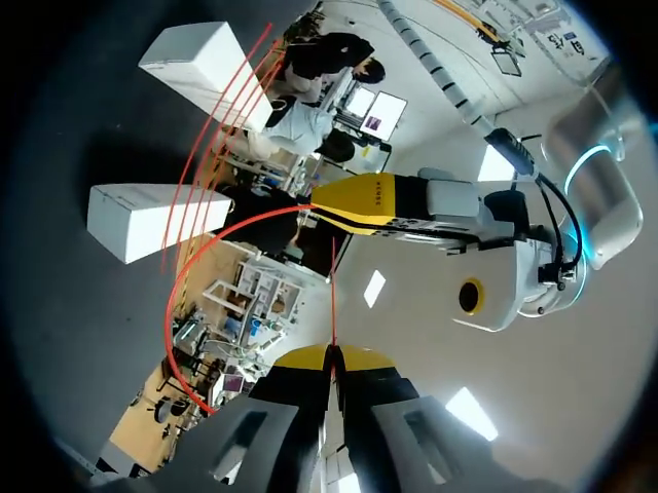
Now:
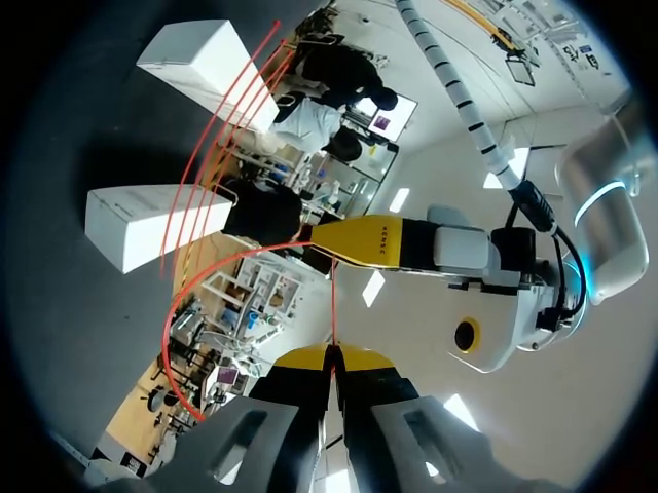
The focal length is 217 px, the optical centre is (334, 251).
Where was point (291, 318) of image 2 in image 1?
[294, 324]
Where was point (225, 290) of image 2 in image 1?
[227, 298]
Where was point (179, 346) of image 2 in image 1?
[183, 356]
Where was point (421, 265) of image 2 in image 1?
[415, 215]
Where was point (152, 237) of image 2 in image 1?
[154, 229]
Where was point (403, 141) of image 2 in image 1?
[395, 140]
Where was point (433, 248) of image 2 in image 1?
[426, 200]
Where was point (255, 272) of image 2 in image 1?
[255, 279]
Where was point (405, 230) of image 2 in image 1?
[398, 185]
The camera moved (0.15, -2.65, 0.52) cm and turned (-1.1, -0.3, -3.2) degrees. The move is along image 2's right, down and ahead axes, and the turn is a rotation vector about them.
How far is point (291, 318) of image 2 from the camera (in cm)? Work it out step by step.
Match in image 1: (294, 324)
Lens distortion: small
With the camera's turn undone = (294, 324) rotated by (1.1, 0.3, 3.2) degrees = (292, 317)
Shift in x = 292 − 291 = 1 px, too small to triangulate
Depth by eye ≈ 501.4 cm
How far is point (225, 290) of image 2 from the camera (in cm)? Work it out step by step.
Match in image 1: (227, 298)
Lens distortion: too large to triangulate
Depth by eye ≈ 416.2 cm
